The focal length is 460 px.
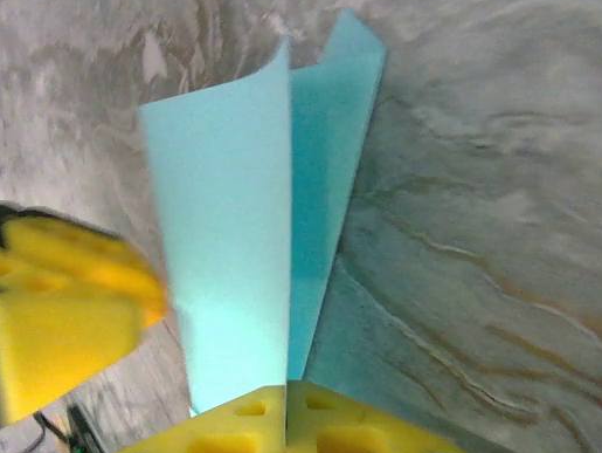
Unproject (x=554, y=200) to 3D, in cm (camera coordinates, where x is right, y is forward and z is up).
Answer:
(3.6, 6.5, 0.4)

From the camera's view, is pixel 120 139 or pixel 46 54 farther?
pixel 46 54

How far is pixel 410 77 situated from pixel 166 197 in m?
0.114

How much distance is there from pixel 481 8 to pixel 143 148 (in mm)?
149

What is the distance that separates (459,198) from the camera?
0.252 feet

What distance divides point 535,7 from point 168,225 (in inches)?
5.51

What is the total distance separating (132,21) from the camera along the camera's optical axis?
0.568ft

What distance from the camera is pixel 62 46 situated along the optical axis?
10.33 inches

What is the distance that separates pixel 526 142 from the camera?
67 mm

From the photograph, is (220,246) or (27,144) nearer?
(220,246)

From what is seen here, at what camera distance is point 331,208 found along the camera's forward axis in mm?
101

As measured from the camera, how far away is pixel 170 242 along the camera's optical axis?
176 mm

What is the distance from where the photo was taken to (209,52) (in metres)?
0.132

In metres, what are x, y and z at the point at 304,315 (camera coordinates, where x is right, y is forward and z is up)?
(0.001, 0.116, -0.023)

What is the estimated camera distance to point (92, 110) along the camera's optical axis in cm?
23.6

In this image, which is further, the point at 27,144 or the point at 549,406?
the point at 27,144

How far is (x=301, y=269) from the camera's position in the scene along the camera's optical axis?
0.114 m

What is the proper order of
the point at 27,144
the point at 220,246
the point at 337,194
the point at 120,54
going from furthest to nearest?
the point at 27,144
the point at 120,54
the point at 220,246
the point at 337,194

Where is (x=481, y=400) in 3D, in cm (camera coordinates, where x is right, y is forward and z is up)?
(3.1, 8.1, -3.1)

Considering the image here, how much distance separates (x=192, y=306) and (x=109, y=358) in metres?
0.047

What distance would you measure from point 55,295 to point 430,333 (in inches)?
3.73

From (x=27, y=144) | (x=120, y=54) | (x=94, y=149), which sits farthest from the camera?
(x=27, y=144)

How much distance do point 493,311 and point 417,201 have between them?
0.074 ft
